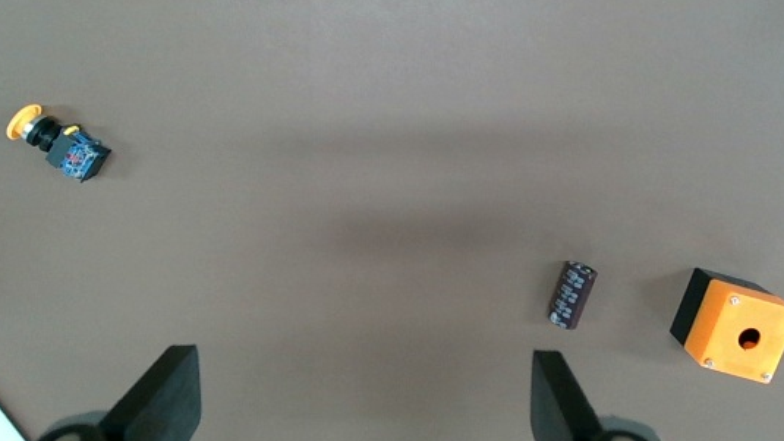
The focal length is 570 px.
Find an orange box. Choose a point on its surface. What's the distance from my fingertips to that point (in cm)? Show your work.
Where the fingertips would meet: pixel (370, 364), depth ≈ 16.4 cm
Orange box: pixel (734, 328), depth ≈ 52.0 cm
Ahead = object depth − fingertip depth = 52.0 − 16.4 = 35.6 cm
Right of the fingertips ≈ 31.3 cm
Down from the fingertips ≈ 9.9 cm
Total distance = √(ahead² + right² + down²) = √(35.6² + 31.3² + 9.9²) = 48.4 cm
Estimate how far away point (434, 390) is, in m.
0.597
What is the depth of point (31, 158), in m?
0.548
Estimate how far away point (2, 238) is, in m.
0.563
